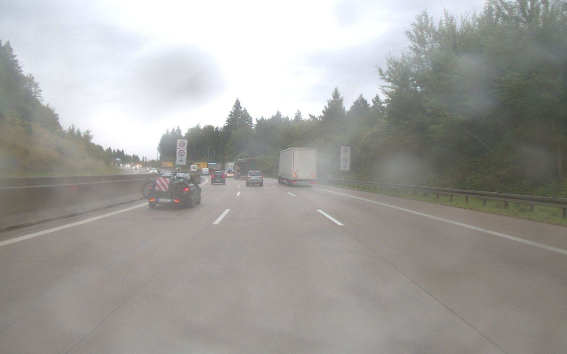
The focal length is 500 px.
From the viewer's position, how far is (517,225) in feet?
48.8

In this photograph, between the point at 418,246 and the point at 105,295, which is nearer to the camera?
the point at 105,295

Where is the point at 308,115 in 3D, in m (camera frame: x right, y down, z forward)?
(2.50, -6.00, 50.69)

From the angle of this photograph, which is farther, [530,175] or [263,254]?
[530,175]

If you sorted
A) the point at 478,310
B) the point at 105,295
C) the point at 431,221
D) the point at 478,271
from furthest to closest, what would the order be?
the point at 431,221 → the point at 478,271 → the point at 105,295 → the point at 478,310

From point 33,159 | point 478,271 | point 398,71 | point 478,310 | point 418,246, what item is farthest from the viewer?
point 33,159

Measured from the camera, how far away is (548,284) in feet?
23.1

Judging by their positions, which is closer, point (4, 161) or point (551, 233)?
point (551, 233)

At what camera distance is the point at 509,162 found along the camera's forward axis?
28.6m

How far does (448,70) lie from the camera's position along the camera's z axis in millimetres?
37941

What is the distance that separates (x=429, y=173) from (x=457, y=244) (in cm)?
3222

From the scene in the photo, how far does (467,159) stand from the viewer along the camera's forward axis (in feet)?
117

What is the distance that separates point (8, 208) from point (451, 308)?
37.6 feet

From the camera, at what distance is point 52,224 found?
14.7m

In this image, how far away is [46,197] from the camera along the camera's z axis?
15.1m

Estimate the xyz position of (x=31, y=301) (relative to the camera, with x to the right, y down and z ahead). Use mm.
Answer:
(-2979, 1409, 5955)

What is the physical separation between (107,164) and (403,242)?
36.4 feet

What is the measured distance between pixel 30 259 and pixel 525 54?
23.8 meters

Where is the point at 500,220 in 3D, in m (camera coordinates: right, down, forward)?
(7.28, 1.38, 16.78)

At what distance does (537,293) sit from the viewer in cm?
653

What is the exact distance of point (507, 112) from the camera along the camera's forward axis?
2969 centimetres

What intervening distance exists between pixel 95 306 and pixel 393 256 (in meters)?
5.50

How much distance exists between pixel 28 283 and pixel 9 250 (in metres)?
3.38
